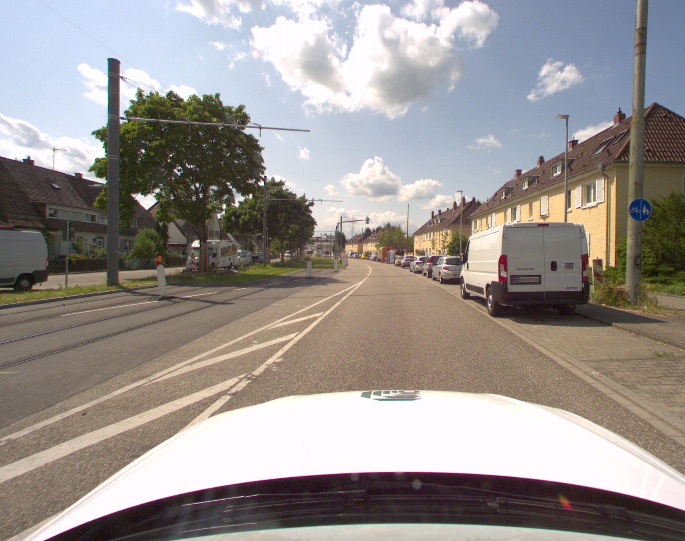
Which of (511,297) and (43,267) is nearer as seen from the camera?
(511,297)

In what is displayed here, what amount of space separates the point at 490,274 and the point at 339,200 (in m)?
32.6

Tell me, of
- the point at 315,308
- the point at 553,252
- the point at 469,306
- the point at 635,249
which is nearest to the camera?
the point at 553,252

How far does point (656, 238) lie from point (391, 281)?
12383 mm

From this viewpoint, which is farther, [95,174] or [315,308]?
[95,174]

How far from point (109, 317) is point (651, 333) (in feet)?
38.2

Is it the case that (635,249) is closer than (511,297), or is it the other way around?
(511,297)

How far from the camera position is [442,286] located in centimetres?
1596

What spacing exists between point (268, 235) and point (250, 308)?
35.6 metres

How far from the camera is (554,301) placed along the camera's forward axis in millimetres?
7568

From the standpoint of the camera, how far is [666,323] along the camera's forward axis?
6.43m

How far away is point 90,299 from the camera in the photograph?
44.5 ft

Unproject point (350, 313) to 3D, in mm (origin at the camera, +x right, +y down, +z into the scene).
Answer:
(253, 1069, 9200)

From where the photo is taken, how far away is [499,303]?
8029 millimetres

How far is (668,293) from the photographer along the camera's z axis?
10820 mm

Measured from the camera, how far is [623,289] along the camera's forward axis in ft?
28.6

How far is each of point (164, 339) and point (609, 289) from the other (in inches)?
418

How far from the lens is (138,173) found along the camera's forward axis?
23.2 m

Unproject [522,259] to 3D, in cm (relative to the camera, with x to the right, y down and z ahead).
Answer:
(408, -24, 767)

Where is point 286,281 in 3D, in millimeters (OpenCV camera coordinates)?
(-3126, 622, 21782)

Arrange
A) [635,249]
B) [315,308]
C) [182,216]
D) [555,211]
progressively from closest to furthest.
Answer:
[315,308], [635,249], [555,211], [182,216]

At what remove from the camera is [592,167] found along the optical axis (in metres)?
17.9

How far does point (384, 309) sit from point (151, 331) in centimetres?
539
